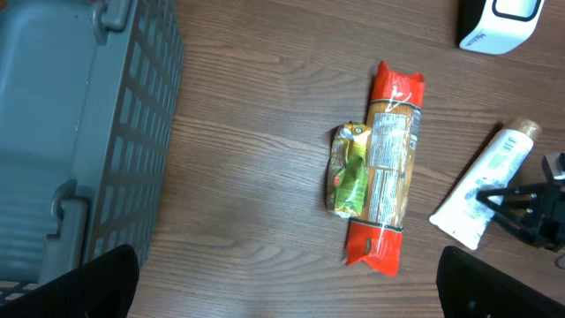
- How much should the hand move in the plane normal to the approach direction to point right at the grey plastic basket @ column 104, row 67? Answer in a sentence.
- Slide 4.5 inches left and 1.8 inches up.
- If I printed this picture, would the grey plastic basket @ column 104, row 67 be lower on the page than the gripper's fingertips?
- No.
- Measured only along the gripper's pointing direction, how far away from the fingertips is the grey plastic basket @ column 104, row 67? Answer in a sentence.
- That'd be 4.7 inches.
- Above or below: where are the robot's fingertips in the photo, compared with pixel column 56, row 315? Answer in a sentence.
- The robot's fingertips appear above pixel column 56, row 315 in the photo.
